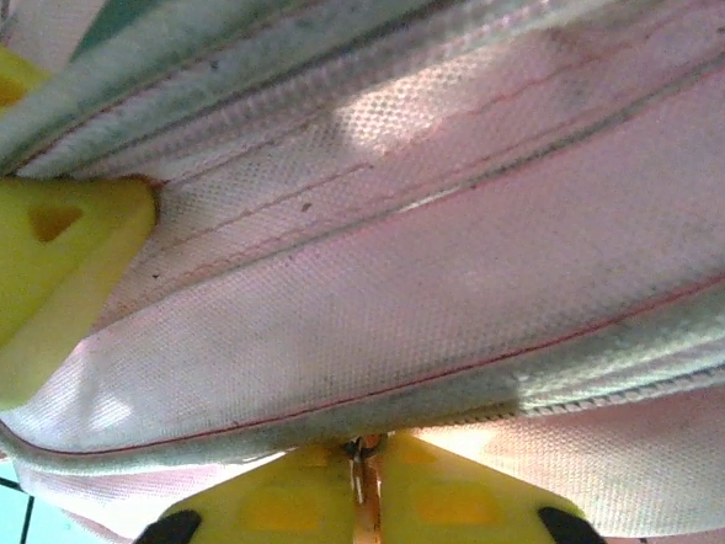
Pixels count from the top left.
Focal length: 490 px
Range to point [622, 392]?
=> about 7 cm
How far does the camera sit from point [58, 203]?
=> about 6 cm
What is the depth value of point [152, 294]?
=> about 9 cm
